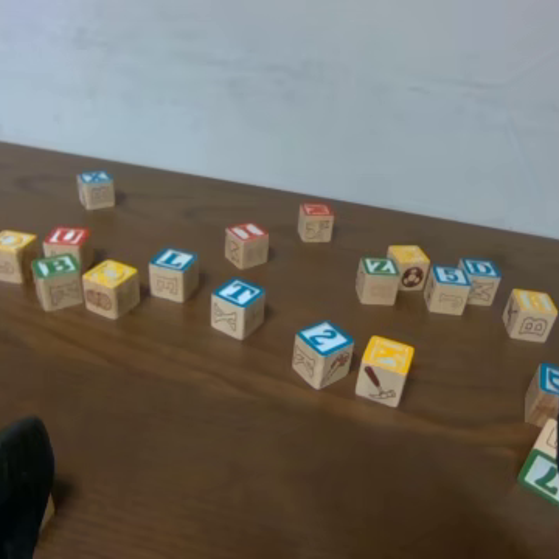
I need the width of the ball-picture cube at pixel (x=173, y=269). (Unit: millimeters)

roughly 38 millimeters

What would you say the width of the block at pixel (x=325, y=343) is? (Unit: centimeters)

roughly 4.3 centimeters

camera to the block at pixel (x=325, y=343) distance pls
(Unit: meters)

roughly 0.337 meters

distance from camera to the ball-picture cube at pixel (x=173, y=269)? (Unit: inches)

roughly 15.5 inches

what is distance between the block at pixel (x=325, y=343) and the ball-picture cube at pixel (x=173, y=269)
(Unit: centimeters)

roughly 13.9 centimeters

